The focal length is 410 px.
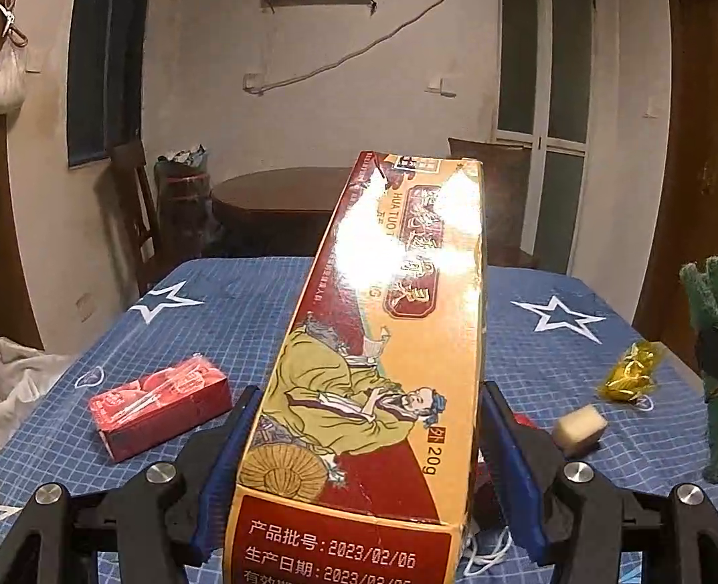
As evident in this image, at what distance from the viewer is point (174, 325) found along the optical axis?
0.512 metres

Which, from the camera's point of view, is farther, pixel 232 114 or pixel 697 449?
pixel 232 114

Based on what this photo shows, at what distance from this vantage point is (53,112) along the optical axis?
108.6 centimetres

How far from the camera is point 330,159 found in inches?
85.17

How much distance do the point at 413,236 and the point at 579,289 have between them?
67.3 cm

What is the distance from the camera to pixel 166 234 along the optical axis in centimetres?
199.3

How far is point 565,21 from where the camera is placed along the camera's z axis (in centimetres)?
183.5

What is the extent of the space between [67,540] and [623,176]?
8.521 ft

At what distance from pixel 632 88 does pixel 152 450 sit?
8.589 feet

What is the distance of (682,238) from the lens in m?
1.647

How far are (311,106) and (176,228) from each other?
97.1 centimetres

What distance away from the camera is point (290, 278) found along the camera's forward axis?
0.671 metres

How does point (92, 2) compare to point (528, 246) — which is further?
point (528, 246)

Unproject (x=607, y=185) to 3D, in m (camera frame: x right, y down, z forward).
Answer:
(1.529, -0.655, 2.148)

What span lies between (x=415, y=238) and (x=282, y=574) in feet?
0.332

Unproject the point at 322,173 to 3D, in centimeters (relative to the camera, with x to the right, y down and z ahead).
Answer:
(-17.1, -55.6, 187.4)

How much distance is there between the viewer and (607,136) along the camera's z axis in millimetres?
2041

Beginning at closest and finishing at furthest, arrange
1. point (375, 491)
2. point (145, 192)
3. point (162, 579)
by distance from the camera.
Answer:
point (162, 579)
point (375, 491)
point (145, 192)

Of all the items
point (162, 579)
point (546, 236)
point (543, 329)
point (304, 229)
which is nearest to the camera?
point (162, 579)

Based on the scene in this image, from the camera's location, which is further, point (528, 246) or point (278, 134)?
point (528, 246)

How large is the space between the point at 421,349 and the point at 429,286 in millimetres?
21

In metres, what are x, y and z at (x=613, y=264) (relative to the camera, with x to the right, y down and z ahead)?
(1.524, -0.162, 2.132)

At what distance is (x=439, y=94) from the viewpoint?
201.7 cm
